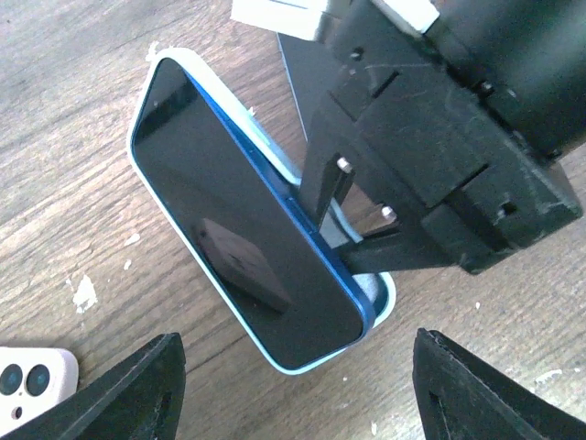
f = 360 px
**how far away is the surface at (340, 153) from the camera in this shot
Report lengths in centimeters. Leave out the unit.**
11.4

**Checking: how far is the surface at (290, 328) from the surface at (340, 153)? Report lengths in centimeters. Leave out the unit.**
8.8

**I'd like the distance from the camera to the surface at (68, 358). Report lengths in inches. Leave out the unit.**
7.8

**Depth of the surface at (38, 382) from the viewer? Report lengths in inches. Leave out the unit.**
7.5

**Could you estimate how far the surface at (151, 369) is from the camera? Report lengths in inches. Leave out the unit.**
3.0

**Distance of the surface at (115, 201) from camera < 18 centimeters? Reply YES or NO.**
NO.

